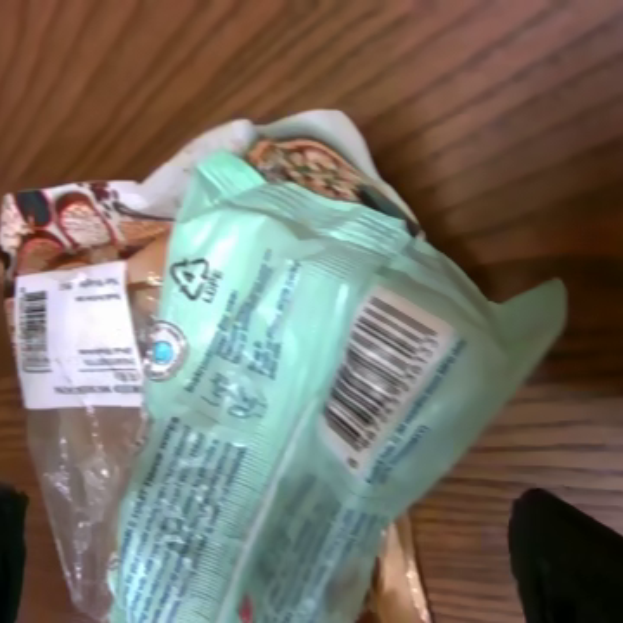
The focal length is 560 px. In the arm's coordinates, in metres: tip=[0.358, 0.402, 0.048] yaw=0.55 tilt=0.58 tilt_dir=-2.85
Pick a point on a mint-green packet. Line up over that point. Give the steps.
Mint-green packet: at (340, 362)
Going straight down, the gripper lands at: (306, 490)
Error right in the picture ≈ 0.002 m
Error up in the picture ≈ 0.022 m
Picture right, in the arm's axes = (cos(yaw), sin(yaw)) = (cos(0.55), sin(0.55)) = (0.853, 0.523)
Picture up, in the arm's axes = (-sin(yaw), cos(yaw)) = (-0.523, 0.853)
Move = error right * picture right + error up * picture up = 0.002 * (0.853, 0.523) + 0.022 * (-0.523, 0.853) = (-0.010, 0.020) m
New position = tip + move = (0.358, 0.402) + (-0.010, 0.020) = (0.348, 0.422) m
Length of the move = sqrt((-0.010)^2 + 0.020^2) = 0.022 m
Already lined up (within 0.02 m)? 0.022 >= 0.02, so no
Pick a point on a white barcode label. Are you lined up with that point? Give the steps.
White barcode label: at (400, 338)
Going straight down, the gripper lands at: (306, 490)
Error right in the picture ≈ 0.013 m
Error up in the picture ≈ 0.029 m
Picture right, in the arm's axes = (cos(yaw), sin(yaw)) = (cos(0.55), sin(0.55)) = (0.853, 0.523)
Picture up, in the arm's axes = (-sin(yaw), cos(yaw)) = (-0.523, 0.853)
Move = error right * picture right + error up * picture up = 0.013 * (0.853, 0.523) + 0.029 * (-0.523, 0.853) = (-0.004, 0.032) m
New position = tip + move = (0.358, 0.402) + (-0.004, 0.032) = (0.354, 0.434) m
Length of the move = sqrt((-0.004)^2 + 0.032^2) = 0.032 m
Lined up (within 0.02 m)? 0.032 >= 0.02, so no
